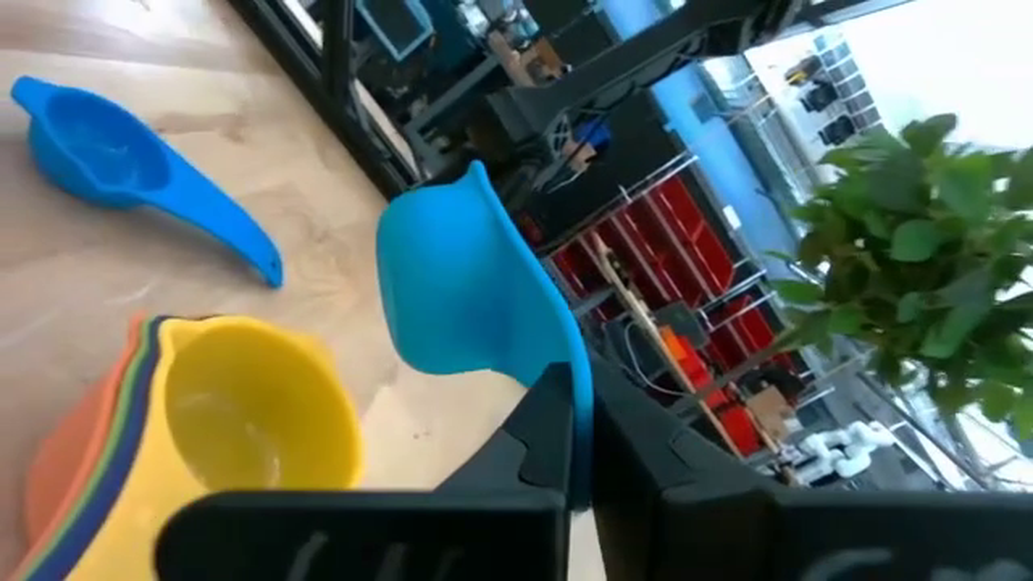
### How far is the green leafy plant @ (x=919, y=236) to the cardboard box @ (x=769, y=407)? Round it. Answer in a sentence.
Measured in 3D, the distance from the green leafy plant @ (x=919, y=236) to the cardboard box @ (x=769, y=407) is 3.52 m.

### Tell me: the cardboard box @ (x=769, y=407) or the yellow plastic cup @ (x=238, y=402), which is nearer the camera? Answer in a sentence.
When the cardboard box @ (x=769, y=407) and the yellow plastic cup @ (x=238, y=402) are compared by distance to the camera, the closer is the yellow plastic cup.

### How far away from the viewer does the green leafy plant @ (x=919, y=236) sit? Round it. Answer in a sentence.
By my estimate, the green leafy plant @ (x=919, y=236) is 0.32 m from the camera.

